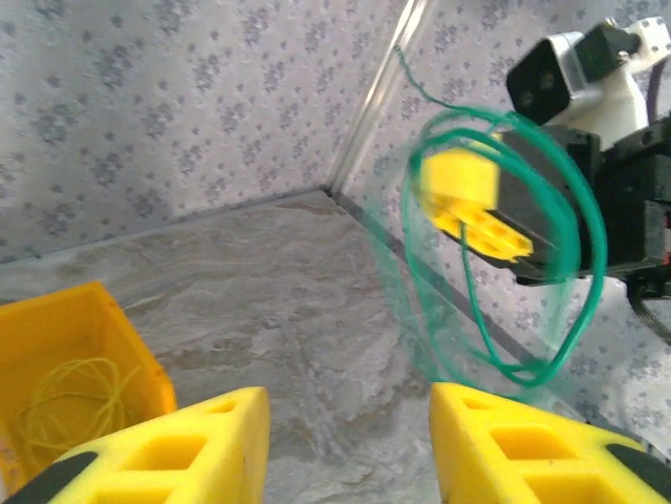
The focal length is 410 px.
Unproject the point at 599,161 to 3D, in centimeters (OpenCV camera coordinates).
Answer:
(12.3, -4.3, 19.3)

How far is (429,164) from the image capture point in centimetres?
18.9

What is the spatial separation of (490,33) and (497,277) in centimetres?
41.9

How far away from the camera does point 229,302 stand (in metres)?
0.56

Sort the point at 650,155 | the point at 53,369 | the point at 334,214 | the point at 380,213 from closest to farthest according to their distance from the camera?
1. the point at 650,155
2. the point at 53,369
3. the point at 334,214
4. the point at 380,213

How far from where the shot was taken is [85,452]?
2.56 inches

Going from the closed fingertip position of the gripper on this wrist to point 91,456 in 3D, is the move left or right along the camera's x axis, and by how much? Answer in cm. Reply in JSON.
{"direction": "left", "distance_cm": 4.0}

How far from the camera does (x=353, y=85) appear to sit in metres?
0.76

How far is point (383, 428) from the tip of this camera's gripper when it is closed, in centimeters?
44.8

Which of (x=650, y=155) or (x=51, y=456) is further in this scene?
(x=51, y=456)

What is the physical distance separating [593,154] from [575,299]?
22.82 inches

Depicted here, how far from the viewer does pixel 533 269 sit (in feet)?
0.66

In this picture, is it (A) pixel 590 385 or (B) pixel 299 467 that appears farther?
(A) pixel 590 385

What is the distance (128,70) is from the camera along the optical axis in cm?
45.0

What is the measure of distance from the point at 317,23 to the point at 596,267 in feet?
1.85

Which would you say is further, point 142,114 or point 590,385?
point 590,385

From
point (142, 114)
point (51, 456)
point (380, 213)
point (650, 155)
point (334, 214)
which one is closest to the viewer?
point (650, 155)

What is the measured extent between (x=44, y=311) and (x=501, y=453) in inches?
16.86

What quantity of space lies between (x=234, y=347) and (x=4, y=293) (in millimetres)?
254

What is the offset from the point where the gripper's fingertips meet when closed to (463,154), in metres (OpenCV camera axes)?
(0.053, -0.078, 0.088)

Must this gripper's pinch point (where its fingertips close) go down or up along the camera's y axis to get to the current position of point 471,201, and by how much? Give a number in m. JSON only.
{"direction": "up", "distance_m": 0.057}

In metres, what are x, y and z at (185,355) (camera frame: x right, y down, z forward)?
(-0.179, 0.118, 0.472)

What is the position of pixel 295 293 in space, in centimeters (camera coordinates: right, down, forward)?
(-6.8, 6.1, 61.6)

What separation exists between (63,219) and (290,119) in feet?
1.22

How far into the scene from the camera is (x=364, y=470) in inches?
17.76

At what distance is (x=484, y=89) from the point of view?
2.266 ft

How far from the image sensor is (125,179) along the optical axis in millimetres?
537
